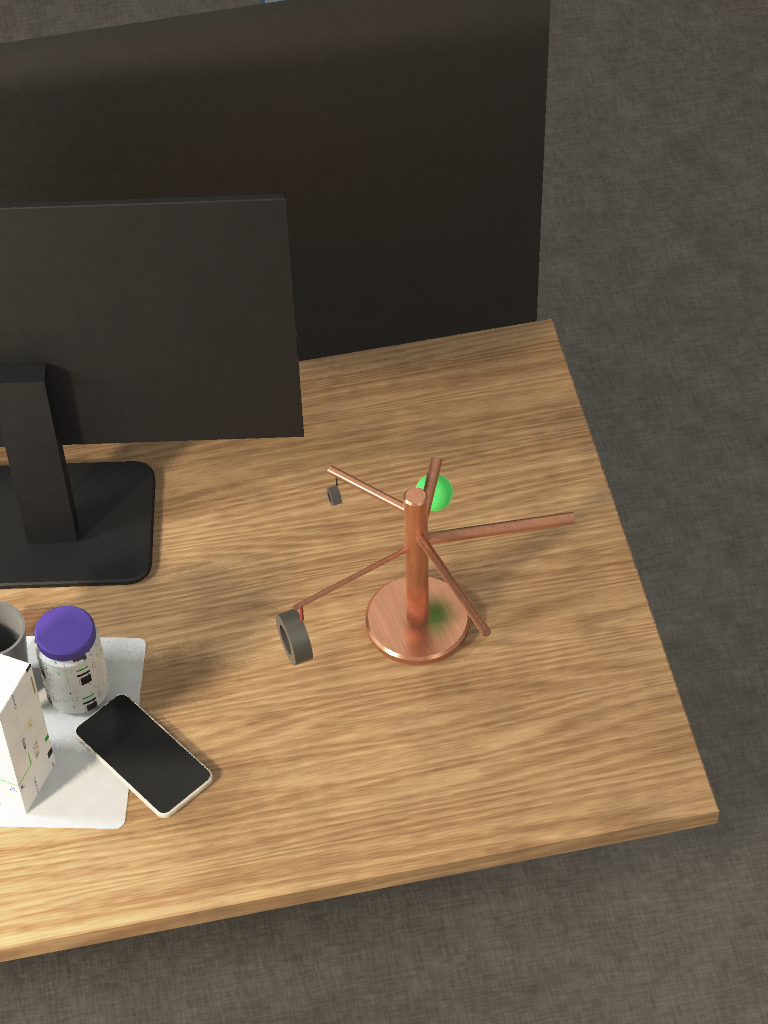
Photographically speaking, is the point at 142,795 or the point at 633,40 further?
the point at 633,40

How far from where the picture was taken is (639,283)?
396.9cm

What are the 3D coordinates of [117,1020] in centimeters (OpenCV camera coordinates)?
(-36.0, 68.7, 315.4)

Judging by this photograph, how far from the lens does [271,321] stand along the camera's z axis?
2.349 metres

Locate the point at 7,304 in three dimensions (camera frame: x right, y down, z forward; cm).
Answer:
(-37.4, -20.6, 231.9)

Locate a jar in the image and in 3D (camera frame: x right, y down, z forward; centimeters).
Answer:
(71, 659), at (-31.8, 15.0, 237.7)

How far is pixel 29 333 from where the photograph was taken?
235.4 centimetres

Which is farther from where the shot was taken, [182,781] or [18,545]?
[18,545]

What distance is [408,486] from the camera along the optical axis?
263.6 cm

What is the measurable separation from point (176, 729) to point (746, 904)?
1.120m

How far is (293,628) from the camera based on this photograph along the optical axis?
2.342 m

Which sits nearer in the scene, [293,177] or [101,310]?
[101,310]

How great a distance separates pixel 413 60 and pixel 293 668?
68.0 centimetres

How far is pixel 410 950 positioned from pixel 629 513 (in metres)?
0.831

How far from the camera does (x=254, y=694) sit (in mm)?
2468

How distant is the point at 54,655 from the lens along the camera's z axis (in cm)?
237.2

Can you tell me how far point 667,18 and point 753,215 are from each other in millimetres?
534

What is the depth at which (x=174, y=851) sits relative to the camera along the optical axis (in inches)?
92.68
